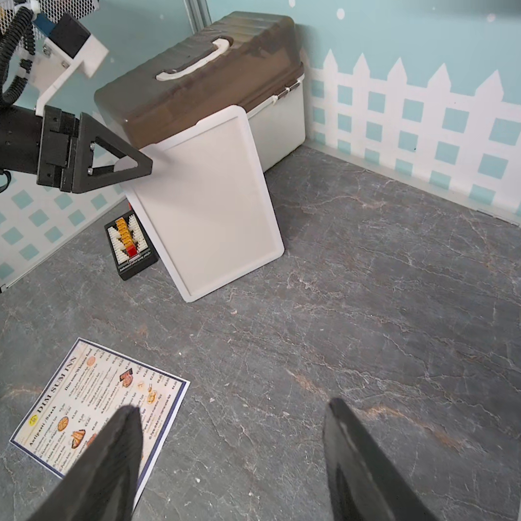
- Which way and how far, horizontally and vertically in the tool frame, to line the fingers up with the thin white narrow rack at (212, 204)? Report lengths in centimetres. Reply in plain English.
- To center the thin white narrow rack at (212, 204) on the tool axis, the gripper moves 2.3 centimetres to the left and 5.8 centimetres down.
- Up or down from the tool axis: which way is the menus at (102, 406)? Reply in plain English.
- In the gripper's frame, the vertical direction toward the menus at (102, 406) is down.
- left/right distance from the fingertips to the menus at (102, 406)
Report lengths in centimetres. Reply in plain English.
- Compared with the fingertips, the menus at (102, 406) sits off to the side by 16.8 centimetres to the left.
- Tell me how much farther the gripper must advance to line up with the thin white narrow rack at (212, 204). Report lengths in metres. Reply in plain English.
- In the gripper's forward direction, the gap from the tips to the thin white narrow rack at (212, 204) measures 0.340 metres.
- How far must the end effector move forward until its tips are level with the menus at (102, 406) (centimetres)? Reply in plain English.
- The approach-axis offset between the TCP and the menus at (102, 406) is 23.2 centimetres.
